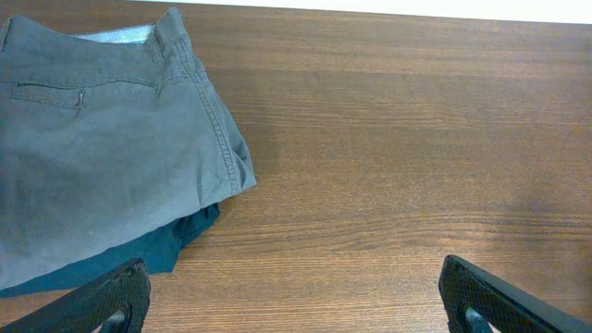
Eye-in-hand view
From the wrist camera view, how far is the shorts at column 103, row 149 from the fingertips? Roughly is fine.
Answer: About 26 centimetres.
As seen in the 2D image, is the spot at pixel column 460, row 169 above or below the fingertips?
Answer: Above.
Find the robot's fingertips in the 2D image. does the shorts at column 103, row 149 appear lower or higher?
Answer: Higher.
